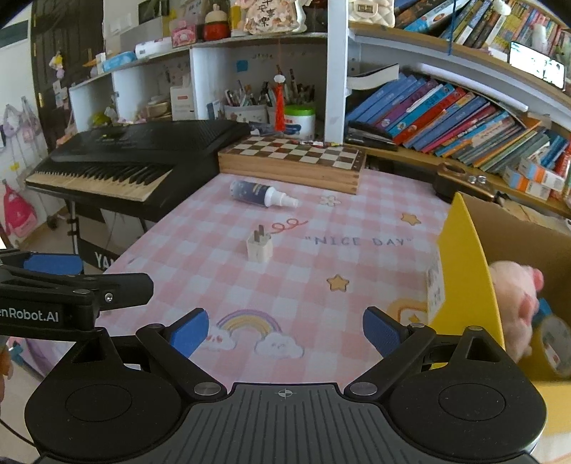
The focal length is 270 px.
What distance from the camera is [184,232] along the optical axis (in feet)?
1.213

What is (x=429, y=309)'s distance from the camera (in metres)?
0.250

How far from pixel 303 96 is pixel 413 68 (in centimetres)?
33.7

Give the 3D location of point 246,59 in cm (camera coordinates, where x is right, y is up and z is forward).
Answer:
(-13.9, 63.7, 73.9)

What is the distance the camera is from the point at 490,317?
0.122 m

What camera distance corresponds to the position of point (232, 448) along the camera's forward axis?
3.7 centimetres

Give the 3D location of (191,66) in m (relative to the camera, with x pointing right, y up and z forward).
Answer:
(-0.268, 0.504, 0.588)

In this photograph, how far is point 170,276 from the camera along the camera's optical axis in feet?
0.984

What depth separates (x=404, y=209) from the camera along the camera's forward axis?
42.5 cm

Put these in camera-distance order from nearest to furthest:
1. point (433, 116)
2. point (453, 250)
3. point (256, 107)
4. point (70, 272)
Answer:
point (70, 272) < point (453, 250) < point (433, 116) < point (256, 107)

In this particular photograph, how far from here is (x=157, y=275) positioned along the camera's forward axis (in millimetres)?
301

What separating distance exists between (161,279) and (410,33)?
2.003ft

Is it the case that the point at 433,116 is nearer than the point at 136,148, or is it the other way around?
the point at 433,116

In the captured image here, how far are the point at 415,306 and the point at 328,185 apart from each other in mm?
274

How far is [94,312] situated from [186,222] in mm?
324

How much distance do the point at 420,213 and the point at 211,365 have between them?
15.42 inches

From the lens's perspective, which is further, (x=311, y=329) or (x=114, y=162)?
(x=114, y=162)

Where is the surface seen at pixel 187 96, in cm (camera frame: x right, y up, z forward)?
(-30.7, 46.2, 68.8)

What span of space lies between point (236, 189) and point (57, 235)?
6.920 ft

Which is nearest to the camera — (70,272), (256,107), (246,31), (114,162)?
(70,272)

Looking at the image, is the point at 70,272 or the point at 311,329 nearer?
the point at 70,272

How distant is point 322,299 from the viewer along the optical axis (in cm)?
27.7

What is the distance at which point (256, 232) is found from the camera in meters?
0.307
